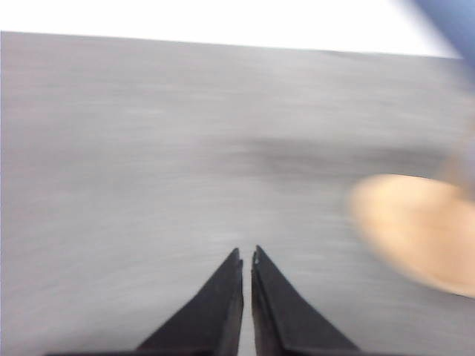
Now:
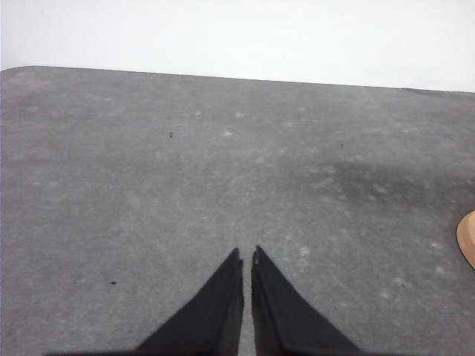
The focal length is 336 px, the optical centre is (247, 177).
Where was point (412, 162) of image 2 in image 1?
[326, 133]
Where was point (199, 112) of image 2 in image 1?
[116, 85]
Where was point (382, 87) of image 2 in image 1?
[304, 50]
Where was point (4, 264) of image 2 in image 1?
out of view
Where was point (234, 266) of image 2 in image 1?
on the gripper
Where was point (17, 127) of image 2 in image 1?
out of view
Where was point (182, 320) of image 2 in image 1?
on the gripper
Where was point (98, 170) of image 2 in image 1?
[5, 165]
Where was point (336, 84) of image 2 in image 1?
[260, 47]
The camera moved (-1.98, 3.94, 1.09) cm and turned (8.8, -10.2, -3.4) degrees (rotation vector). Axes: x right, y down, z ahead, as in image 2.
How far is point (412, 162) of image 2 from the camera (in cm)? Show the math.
In image 1: (326, 133)
Lens distortion: small
Without the rotation = (326, 133) rotated by (-8.8, 10.2, 3.4) degrees = (393, 191)
Parallax in y = 191 - 162 = 29 px
Pixels from centre = 191 - 177 = 14 px
Depth = (focal length × move down - pixels from centre × move ahead) / parallax = (336 × 3.94 - 14 × 1.09) / 29 = (1323.84 - 15.26) / 29 = 1308.58 / 29 = 45.1 cm
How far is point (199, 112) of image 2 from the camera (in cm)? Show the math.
In image 1: (116, 85)
Lens distortion: small
Without the rotation = (116, 85) rotated by (-8.8, 10.2, 3.4) degrees = (188, 137)
Parallax in y = 137 - 112 = 25 px
Pixels from centre = 137 - 177 = -40 px
Depth = (focal length × move down - pixels from centre × move ahead) / parallax = (336 × 3.94 - (-40) × 1.09) / 25 = (1323.84 - (-43.6)) / 25 = 1367.44 / 25 = 54.7 cm
